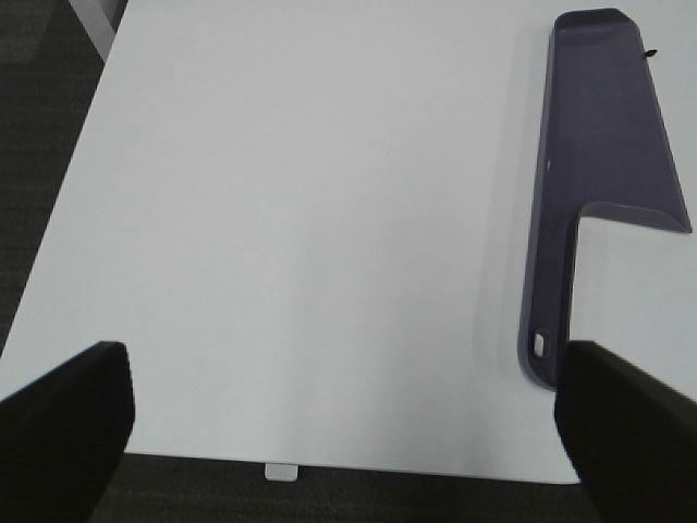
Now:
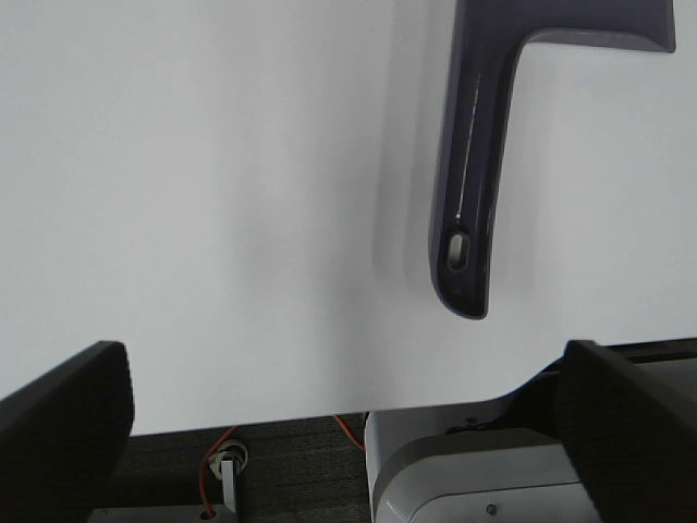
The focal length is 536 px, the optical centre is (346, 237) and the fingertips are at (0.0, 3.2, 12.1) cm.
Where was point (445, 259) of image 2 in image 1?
[532, 350]
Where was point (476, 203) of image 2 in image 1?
[555, 315]
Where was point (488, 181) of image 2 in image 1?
[563, 297]
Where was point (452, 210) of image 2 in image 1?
[536, 315]
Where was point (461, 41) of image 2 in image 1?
[538, 204]
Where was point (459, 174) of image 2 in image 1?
[541, 288]
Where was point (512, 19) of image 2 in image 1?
[572, 195]
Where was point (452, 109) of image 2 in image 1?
[534, 248]
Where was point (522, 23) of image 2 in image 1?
[579, 199]
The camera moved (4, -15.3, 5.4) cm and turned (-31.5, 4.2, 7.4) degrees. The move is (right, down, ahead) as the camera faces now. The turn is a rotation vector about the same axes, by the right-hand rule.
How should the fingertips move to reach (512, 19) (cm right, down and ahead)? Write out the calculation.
In image 1: (572, 195)
Lens distortion: small
Without the rotation = (572, 195) rotated by (31.5, -4.2, -7.4) degrees = (545, -181)
Disparity in y = -181 − 19 = -200 px
Pixels from centre = -181 − 237 = -418 px
Depth = (focal length × move down − pixels from centre × move ahead) / disparity = (536 × (-15.3) − (-418) × 5.4) / (-200) = (-8200.8 − (-2257.2)) / (-200) = -5943.6 / (-200) = 29.7 cm
Right of the camera = (x − centre x) × depth / focal length = (512 − 346) × 29.7 / 536 = 9.2 cm
Down from the camera = (y − centre y) × depth / focal length = (19 − 237) × 29.7 / 536 = -12.1 cm
From the fingertips = (right, down, depth) − fingertips = (9.2, -12.1, 29.7) − (0.0, 3.2, 12.1) = (9.2, -15.3, 17.6) cm
Between the fingers? no
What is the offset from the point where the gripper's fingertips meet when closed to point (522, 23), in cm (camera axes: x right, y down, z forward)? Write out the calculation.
In image 1: (579, 199)
Lens distortion: small
Without the rotation = (579, 199) rotated by (31.5, -4.2, -7.4) degrees = (552, -176)
Disparity in y = -176 − 23 = -199 px
Pixels from centre = -176 − 237 = -413 px
Depth = (focal length × move down − pixels from centre × move ahead) / disparity = (536 × (-15.3) − (-413) × 5.4) / (-199) = (-8200.8 − (-2230.2)) / (-199) = -5970.6 / (-199) = 30.0 cm
Right of the camera ≈ 9.7 cm
Down from the camera ≈ -11.9 cm
From the fingertips = (right, down, depth) − fingertips = (9.7, -11.9, 30.0) − (0.0, 3.2, 12.1) = (9.7, -15.1, 17.9) cm
Between the fingers? no
